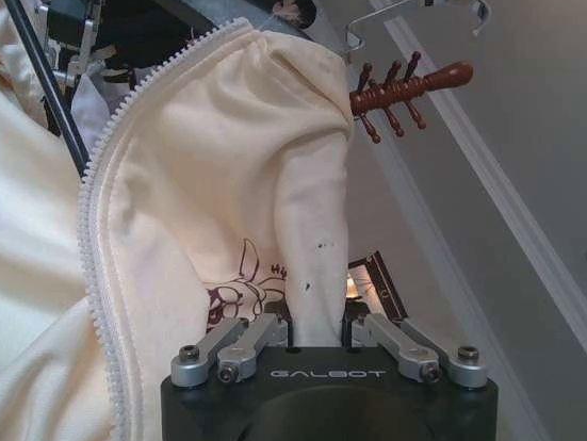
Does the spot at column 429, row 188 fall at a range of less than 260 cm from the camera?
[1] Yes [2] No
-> 2
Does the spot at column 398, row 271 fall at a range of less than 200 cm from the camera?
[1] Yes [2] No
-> 2
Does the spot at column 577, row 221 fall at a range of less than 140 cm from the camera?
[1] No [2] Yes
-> 1
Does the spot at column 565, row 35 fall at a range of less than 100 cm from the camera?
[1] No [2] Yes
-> 1
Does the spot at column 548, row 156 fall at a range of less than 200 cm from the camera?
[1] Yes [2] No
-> 2
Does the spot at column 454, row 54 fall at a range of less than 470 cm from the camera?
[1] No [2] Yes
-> 2
